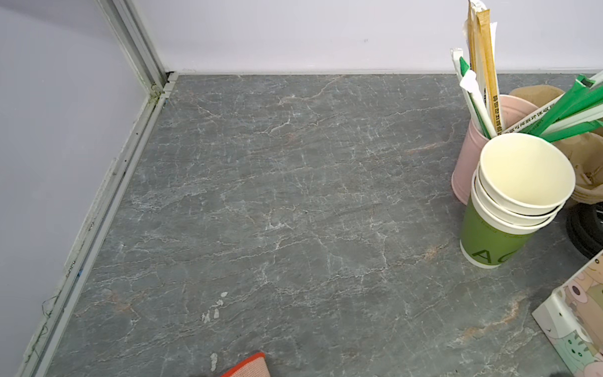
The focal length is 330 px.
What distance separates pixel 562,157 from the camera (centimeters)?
28.6
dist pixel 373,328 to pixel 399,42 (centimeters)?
49.6
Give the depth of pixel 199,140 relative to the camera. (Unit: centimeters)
57.7
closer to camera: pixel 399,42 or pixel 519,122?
pixel 519,122
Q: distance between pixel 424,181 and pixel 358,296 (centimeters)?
19.2
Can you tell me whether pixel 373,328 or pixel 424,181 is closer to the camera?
pixel 373,328
